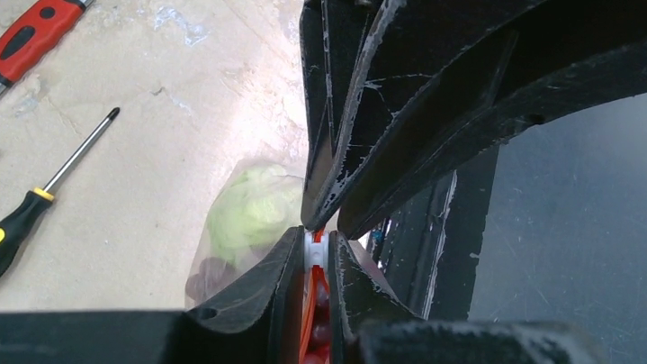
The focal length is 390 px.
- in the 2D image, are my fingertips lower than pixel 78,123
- Yep
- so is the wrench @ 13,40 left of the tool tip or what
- Yep
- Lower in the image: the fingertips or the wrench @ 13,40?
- The fingertips
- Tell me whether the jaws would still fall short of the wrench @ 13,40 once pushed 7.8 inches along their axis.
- Yep
